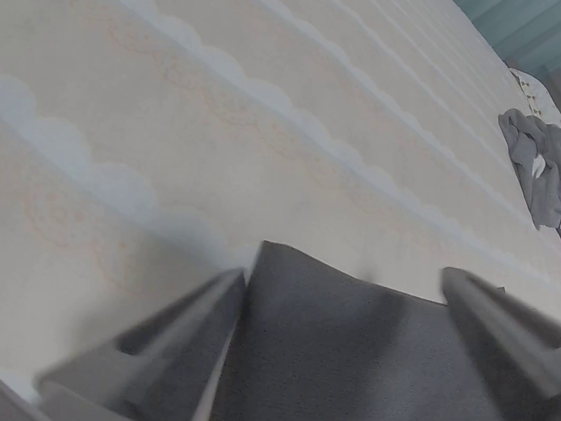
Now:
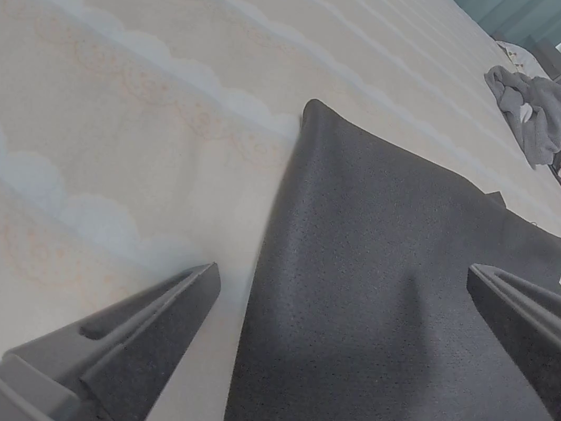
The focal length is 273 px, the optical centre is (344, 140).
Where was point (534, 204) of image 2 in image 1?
[534, 276]
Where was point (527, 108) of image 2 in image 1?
[540, 161]
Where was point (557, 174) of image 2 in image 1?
[560, 228]
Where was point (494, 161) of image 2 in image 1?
[500, 234]
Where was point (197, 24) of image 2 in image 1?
[143, 96]
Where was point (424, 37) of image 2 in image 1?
[441, 77]
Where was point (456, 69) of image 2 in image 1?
[471, 117]
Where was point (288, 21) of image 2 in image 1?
[276, 77]
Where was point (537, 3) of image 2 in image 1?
[556, 33]
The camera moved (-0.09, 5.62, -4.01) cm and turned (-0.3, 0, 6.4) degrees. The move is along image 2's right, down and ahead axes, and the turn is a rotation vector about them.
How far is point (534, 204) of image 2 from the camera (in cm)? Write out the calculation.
In image 1: (534, 276)
Lens distortion: too large to triangulate
Estimated depth ≈ 32.8 cm
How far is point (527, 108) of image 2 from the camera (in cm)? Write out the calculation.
In image 1: (540, 161)
Lens distortion: too large to triangulate
Estimated depth ≈ 44.7 cm
